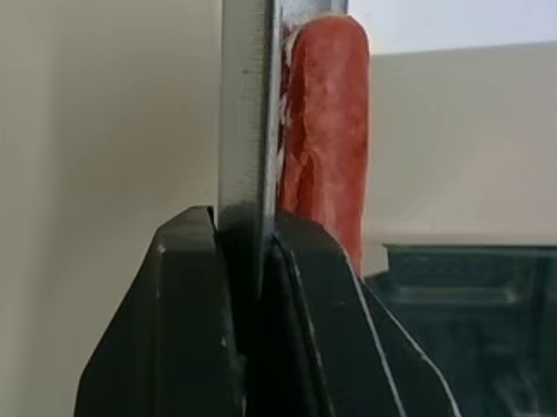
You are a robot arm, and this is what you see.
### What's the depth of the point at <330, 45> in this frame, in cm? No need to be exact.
Looks like 12 centimeters.

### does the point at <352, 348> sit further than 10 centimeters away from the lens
no

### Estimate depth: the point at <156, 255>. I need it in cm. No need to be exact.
That's 7 centimeters.

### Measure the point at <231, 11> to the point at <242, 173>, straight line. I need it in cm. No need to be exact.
It comes to 2 centimeters.

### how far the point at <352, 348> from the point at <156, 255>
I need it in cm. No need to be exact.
Close to 2 centimeters.

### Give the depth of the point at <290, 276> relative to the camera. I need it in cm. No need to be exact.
About 7 centimeters from the camera.

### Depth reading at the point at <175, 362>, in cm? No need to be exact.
About 6 centimeters.

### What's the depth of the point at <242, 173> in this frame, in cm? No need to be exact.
Depth: 8 centimeters.

